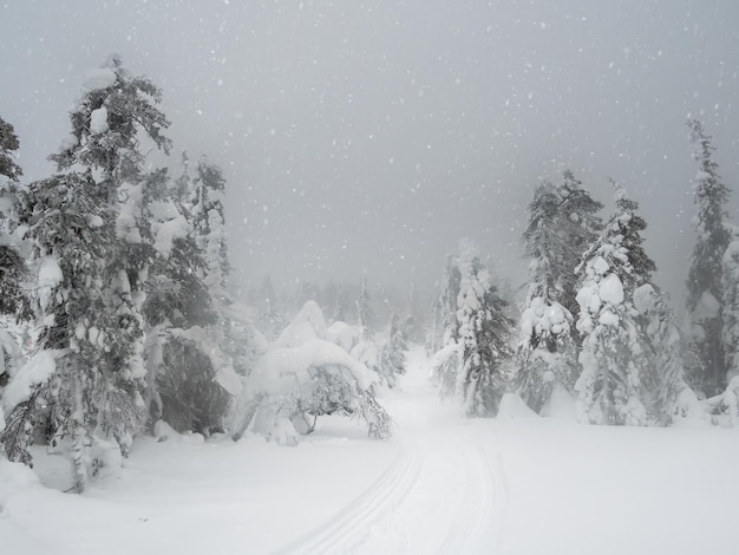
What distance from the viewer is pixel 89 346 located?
375 inches

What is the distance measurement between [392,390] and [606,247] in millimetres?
32336

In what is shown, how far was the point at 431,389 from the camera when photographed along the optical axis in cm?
4647

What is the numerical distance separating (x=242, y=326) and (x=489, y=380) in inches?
562

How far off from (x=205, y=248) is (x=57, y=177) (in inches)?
421

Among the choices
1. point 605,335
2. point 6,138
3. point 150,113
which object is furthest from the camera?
point 605,335

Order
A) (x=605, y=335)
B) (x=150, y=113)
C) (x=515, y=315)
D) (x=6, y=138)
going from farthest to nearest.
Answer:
1. (x=515, y=315)
2. (x=605, y=335)
3. (x=150, y=113)
4. (x=6, y=138)

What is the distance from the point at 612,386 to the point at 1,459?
20847 mm

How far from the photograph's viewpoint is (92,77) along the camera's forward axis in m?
10.9

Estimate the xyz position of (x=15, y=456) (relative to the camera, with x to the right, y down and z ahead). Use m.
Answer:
(-7.52, 3.81, 8.93)

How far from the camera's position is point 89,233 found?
9438 mm

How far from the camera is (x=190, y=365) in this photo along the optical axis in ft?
51.3

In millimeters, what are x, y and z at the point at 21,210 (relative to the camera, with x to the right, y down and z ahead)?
(-7663, -1470, 9250)

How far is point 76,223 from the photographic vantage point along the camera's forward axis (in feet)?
30.2

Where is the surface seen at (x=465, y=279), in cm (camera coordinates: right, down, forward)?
(593, 11, 2586)

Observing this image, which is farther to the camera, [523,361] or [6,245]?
[523,361]

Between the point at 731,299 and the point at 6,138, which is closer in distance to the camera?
the point at 6,138

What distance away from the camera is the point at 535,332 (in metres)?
21.2

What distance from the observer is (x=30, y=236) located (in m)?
9.04

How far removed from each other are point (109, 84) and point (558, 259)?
66.8 feet

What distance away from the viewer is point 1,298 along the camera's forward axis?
891cm

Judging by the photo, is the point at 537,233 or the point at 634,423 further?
the point at 537,233

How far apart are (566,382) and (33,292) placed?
68.4 ft
